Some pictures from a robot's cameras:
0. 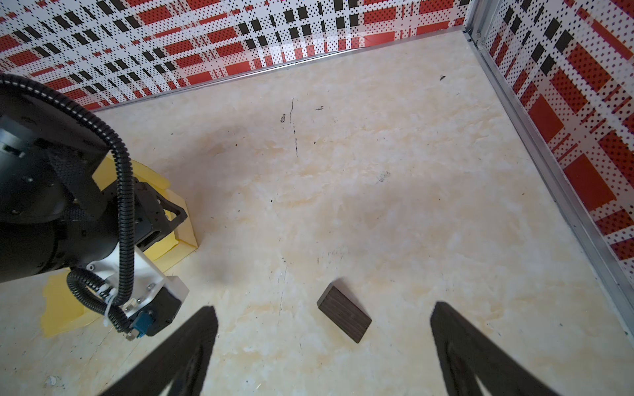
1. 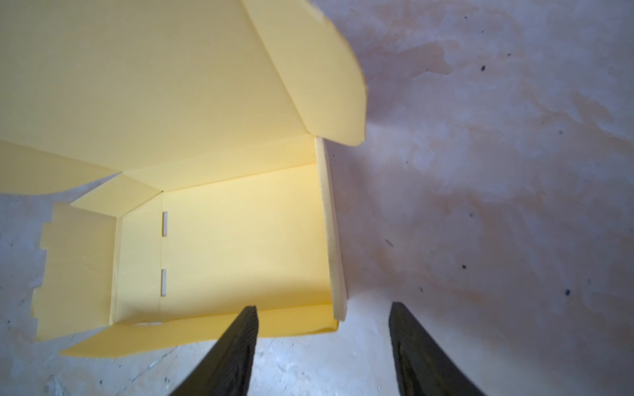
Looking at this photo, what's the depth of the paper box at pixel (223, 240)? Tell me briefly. 17.9 centimetres from the camera.
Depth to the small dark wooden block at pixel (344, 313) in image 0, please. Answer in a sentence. It's 26.0 centimetres away.
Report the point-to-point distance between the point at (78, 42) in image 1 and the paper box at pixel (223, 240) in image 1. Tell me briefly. About 13.7 centimetres apart.
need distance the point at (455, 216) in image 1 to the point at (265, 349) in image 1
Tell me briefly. approx 16.0 centimetres
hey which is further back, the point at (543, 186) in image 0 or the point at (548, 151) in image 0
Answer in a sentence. The farther one is the point at (548, 151) in image 0.
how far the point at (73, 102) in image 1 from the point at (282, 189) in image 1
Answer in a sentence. I'd say 11.7 centimetres.
